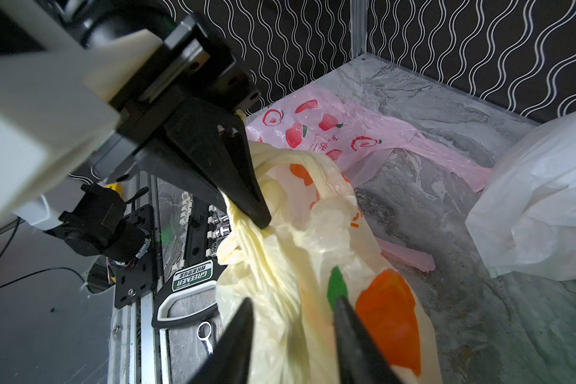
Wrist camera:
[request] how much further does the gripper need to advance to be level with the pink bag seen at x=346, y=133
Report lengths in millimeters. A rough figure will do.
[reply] about 409 millimetres
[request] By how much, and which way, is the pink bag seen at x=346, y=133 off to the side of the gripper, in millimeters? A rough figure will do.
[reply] right: 108 millimetres
